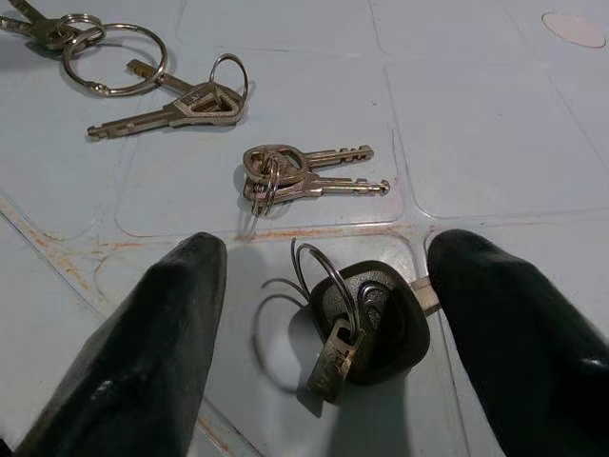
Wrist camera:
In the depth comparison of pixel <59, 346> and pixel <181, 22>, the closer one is pixel <59, 346>.
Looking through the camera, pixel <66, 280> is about 11.2 centimetres away.
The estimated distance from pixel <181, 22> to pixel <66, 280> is 14.0 centimetres.
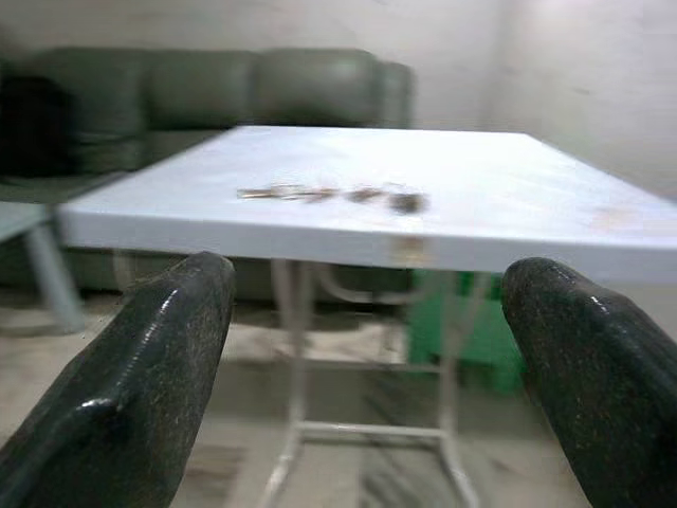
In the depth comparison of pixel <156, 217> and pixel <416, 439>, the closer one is pixel <156, 217>.
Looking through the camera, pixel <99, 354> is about 6.0 centimetres away.
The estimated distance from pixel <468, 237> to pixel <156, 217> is 32.8 centimetres.
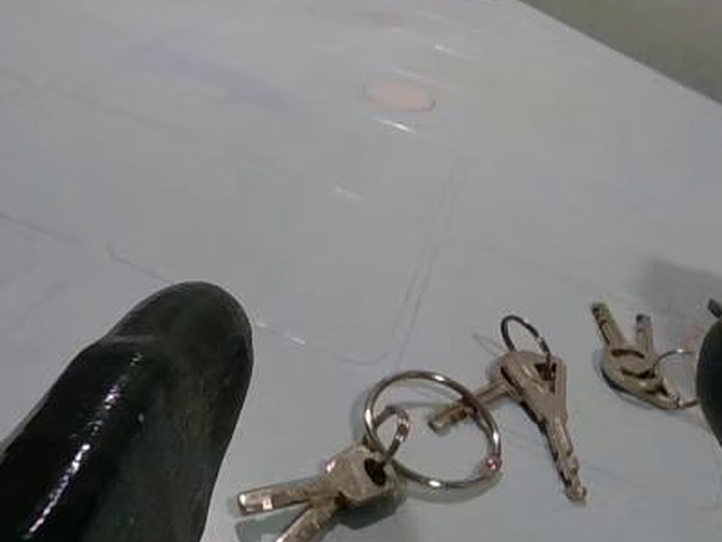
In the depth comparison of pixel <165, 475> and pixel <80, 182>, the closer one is pixel <165, 475>.
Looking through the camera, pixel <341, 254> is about 28.5 centimetres away.
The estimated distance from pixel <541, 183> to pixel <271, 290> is 19.3 centimetres.
